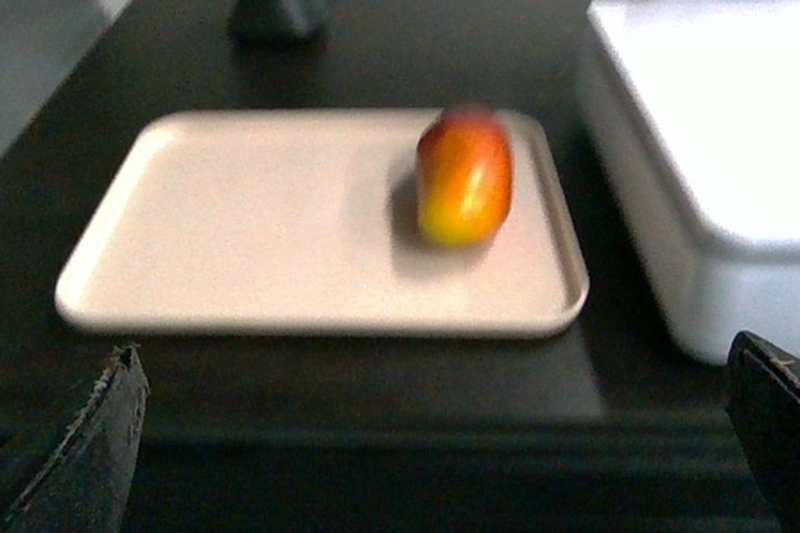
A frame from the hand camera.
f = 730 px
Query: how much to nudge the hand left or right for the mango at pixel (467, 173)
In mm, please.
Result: Just about 52 millimeters right.
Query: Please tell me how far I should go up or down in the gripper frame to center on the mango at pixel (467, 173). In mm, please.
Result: It's 136 millimeters down in the gripper's frame.
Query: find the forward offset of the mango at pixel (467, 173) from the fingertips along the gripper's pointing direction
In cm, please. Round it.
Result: Roughly 30 centimeters.
